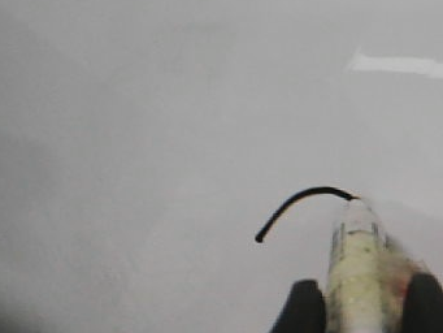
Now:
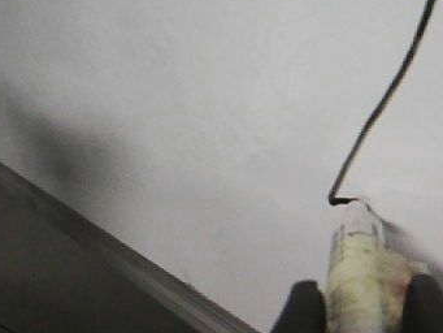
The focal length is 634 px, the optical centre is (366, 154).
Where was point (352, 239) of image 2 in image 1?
moved
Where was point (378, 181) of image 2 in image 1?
out of view
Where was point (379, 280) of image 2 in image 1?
moved
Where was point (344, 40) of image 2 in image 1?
hidden
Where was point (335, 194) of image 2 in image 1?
out of view
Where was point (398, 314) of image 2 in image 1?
on the gripper
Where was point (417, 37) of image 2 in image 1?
out of view
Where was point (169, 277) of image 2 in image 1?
out of view
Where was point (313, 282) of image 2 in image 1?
on the gripper
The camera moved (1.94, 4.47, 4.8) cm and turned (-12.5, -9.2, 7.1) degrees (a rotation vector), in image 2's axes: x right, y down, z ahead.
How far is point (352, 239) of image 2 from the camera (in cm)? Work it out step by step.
Same point in image 1: it moved, so can't triangulate
Estimated depth ≈ 13.2 cm
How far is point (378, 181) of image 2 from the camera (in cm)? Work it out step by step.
Same point in image 1: out of view, so can't triangulate
Estimated depth ≈ 19.6 cm
